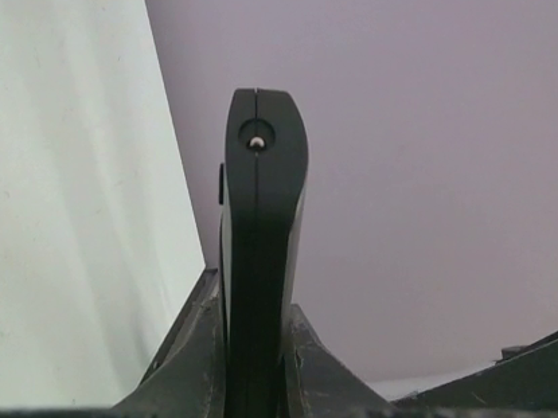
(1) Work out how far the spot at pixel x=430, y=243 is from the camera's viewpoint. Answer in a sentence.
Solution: The distance between the lens and the spot at pixel x=430, y=243 is 785 mm.
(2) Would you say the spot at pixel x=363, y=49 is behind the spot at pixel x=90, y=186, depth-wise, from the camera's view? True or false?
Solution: true
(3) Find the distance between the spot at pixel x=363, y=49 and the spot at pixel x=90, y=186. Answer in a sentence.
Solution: The Euclidean distance from the spot at pixel x=363, y=49 to the spot at pixel x=90, y=186 measures 431 mm.
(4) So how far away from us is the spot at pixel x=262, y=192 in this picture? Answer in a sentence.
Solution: Along the camera's viewing axis, the spot at pixel x=262, y=192 is 76 mm out.
